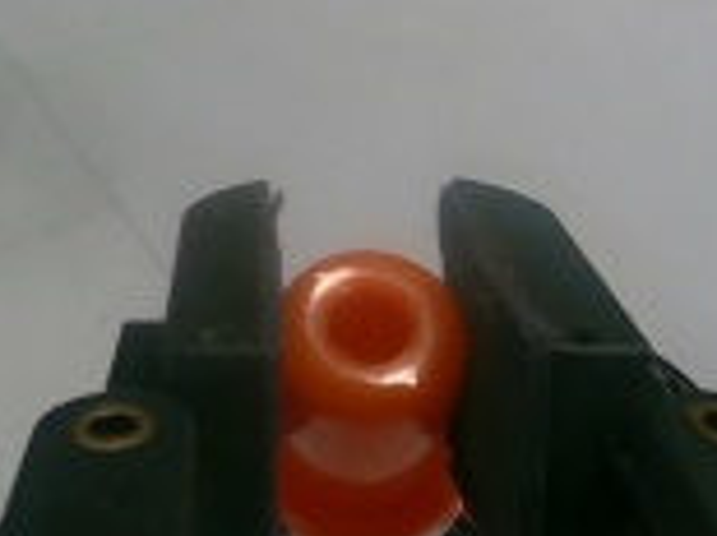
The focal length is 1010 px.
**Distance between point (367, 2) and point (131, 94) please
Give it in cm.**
9.8

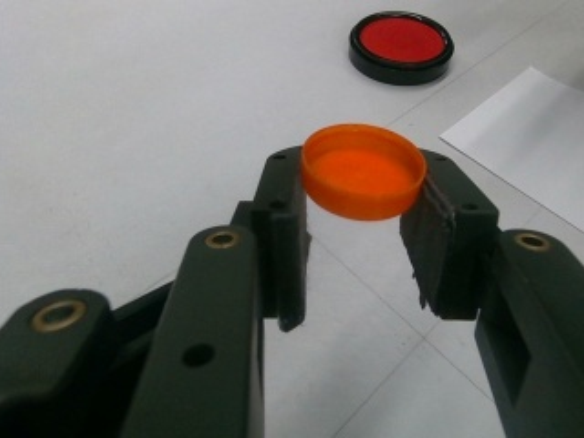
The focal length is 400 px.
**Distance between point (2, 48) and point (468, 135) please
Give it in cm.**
30.0

